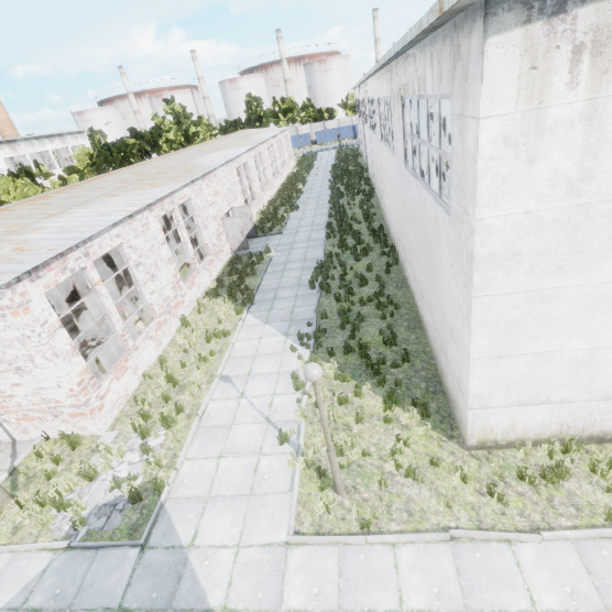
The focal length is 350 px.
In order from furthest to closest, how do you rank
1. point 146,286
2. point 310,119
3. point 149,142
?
1. point 310,119
2. point 149,142
3. point 146,286

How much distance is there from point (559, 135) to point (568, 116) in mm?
240

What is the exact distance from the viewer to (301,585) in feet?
20.8

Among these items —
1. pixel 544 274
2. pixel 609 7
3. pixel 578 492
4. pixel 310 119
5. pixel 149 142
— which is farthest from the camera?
pixel 310 119

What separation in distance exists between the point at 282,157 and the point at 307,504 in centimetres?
4126

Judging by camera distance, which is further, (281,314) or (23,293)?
(281,314)

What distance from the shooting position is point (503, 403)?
7019 mm

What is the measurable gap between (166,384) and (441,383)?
8663 mm

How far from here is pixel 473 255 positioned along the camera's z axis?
551 cm

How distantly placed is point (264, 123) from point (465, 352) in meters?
81.3

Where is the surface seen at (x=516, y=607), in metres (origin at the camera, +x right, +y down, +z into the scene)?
(3.25, 4.61, 5.51)

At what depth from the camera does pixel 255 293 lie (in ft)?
54.2

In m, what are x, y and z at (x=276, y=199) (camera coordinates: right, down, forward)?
(-2.68, -10.01, 32.69)

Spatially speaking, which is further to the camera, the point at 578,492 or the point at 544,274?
the point at 578,492

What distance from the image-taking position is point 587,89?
4.24 m

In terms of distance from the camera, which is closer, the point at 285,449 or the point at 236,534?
the point at 236,534

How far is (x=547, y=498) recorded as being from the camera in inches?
263

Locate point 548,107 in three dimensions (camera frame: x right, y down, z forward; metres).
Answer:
(3.15, -2.58, 4.37)

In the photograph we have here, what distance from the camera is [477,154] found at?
15.7 feet

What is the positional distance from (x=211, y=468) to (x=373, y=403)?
437 centimetres

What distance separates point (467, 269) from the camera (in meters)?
5.96

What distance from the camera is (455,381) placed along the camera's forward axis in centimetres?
803

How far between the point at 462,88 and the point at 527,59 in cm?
96
